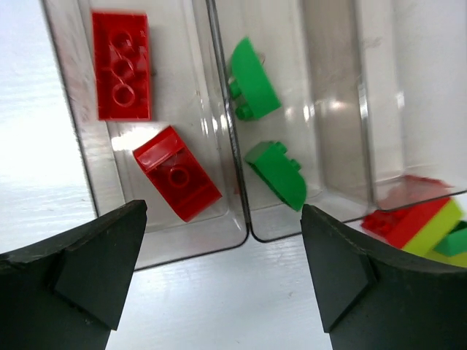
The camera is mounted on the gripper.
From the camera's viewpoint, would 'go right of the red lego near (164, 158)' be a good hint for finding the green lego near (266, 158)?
Yes

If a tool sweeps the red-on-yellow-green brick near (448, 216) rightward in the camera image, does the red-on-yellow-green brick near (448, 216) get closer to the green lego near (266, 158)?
No

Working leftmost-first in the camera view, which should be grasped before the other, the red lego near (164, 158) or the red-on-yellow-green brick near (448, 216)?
The red lego

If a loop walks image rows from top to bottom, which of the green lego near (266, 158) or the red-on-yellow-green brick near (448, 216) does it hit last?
The red-on-yellow-green brick

